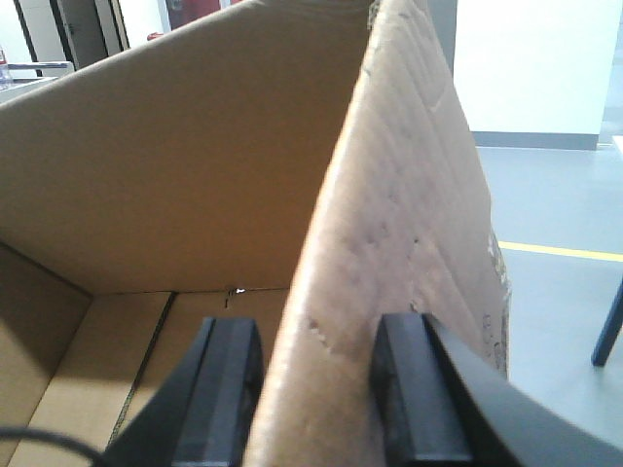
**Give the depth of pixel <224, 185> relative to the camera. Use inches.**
Somewhere near 11.5 in.

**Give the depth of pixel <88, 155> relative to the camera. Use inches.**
Somewhere near 11.1 in.

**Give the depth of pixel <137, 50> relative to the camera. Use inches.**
Somewhere near 9.0 in.

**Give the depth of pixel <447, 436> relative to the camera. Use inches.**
Somewhere near 2.9 in.

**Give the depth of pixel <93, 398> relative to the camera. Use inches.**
Somewhere near 15.4 in.

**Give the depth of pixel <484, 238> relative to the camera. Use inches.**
Somewhere near 9.0 in.

